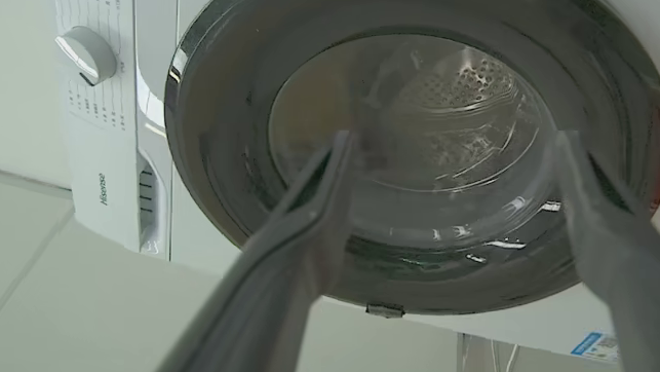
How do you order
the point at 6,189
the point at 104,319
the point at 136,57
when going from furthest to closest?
the point at 6,189, the point at 104,319, the point at 136,57

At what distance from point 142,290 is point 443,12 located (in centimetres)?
118.2

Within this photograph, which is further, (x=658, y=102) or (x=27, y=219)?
(x=27, y=219)

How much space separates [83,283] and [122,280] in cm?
8.1

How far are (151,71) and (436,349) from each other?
1.258 m

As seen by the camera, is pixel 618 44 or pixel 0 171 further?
pixel 0 171

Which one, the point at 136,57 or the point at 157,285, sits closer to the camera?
the point at 136,57

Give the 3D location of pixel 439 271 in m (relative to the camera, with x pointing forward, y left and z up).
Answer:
(0.639, -0.135, -0.107)

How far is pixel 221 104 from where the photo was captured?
49.7cm

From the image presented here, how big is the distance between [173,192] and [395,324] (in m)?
1.054

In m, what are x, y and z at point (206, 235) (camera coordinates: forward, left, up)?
(0.696, 0.149, -0.058)

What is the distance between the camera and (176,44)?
50.2cm

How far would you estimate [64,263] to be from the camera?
1.406 metres

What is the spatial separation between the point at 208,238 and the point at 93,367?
729 millimetres

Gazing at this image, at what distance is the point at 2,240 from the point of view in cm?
142.8

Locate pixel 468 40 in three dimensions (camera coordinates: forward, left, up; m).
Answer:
(0.405, -0.113, 0.122)

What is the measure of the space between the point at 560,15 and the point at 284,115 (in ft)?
0.953

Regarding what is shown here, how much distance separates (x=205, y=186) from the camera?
0.578m

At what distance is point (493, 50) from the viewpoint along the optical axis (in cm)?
40.7

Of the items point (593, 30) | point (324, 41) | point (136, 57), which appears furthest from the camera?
point (136, 57)

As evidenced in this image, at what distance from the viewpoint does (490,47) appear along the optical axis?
40.5 centimetres

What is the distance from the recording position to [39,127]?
149.0cm

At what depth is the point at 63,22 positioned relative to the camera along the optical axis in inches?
20.82
